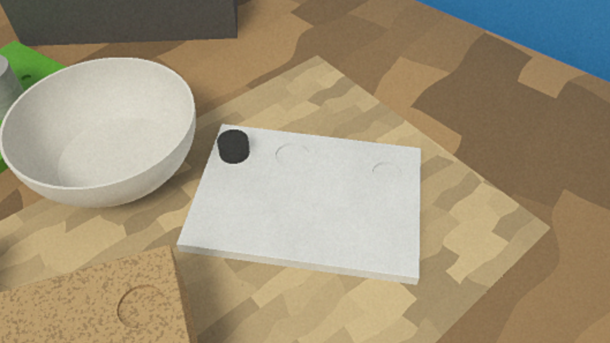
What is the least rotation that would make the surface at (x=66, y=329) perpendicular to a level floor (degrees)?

90

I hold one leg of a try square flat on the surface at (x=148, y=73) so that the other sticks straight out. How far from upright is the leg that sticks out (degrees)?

82

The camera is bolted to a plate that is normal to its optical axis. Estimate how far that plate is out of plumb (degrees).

51

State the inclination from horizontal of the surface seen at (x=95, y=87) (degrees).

69

